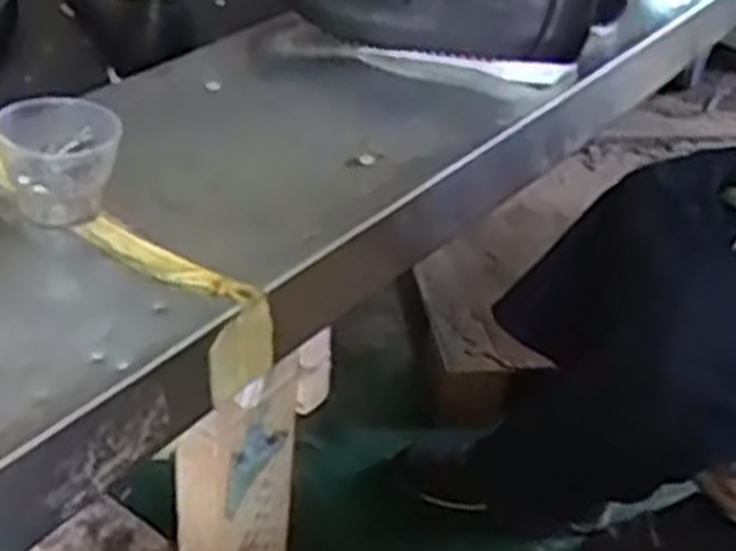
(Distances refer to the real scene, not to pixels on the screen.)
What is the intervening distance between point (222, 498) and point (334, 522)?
42.7 centimetres

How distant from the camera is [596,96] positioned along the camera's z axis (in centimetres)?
96.2

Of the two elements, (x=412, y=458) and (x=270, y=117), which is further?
(x=412, y=458)

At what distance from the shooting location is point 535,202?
5.607ft

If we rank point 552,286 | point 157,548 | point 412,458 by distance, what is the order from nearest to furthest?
point 552,286, point 157,548, point 412,458

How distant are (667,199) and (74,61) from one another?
21.00 inches

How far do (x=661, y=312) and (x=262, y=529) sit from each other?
39.6cm

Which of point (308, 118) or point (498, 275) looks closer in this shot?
point (308, 118)

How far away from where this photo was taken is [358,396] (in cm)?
158.3

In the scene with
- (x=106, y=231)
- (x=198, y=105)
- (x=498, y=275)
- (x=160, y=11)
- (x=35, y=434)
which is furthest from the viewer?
(x=498, y=275)

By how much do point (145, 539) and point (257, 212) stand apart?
653 mm

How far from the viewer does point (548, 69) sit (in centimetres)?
74.0

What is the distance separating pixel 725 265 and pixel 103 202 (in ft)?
1.793

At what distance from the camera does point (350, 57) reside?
30.34 inches

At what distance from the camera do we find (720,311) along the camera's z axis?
0.850 m

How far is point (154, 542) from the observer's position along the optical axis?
1.128 metres

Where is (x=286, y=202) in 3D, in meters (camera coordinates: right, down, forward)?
(-0.047, -0.042, 0.606)

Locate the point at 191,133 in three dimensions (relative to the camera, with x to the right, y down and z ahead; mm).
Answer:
(-108, -87, 638)

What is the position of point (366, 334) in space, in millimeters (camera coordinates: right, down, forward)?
(-2, 90, 1578)

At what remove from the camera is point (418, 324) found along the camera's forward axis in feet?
4.778

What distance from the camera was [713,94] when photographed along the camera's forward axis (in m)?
2.272

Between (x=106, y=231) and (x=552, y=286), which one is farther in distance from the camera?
(x=552, y=286)

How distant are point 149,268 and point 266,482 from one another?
0.395m
